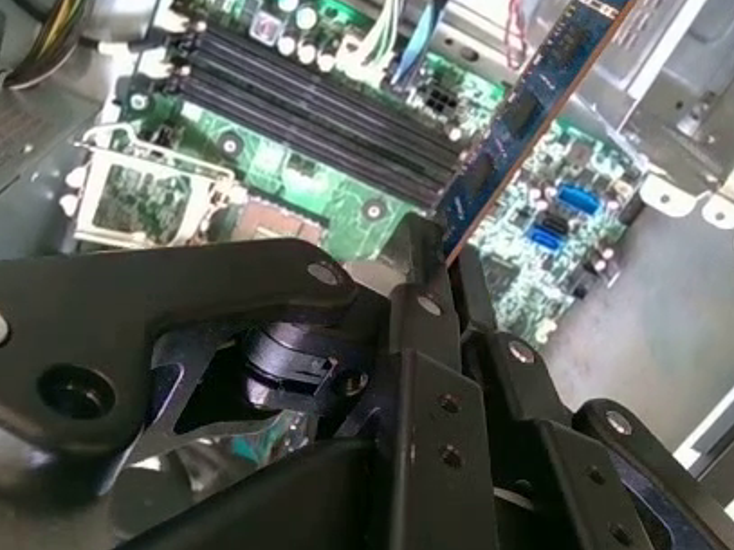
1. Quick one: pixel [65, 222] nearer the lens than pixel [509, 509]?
no
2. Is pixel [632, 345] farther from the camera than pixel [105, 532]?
yes
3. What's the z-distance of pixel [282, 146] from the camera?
0.338 m or so.
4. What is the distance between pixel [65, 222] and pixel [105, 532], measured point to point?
About 0.316 m.
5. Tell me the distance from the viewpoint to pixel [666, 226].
0.331 m or so.
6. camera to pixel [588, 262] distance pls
Depth: 0.359 m.
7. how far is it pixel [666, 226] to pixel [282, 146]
Straight line: 0.185 m.
